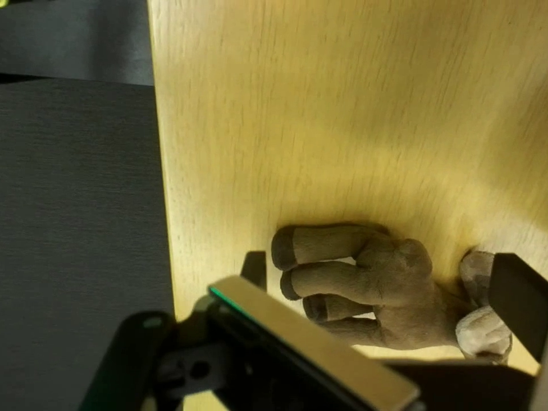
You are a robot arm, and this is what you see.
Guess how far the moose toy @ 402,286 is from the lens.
around 30.0 cm

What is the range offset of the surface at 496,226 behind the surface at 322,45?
around 6.8 cm

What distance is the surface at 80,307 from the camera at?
around 152.9 cm

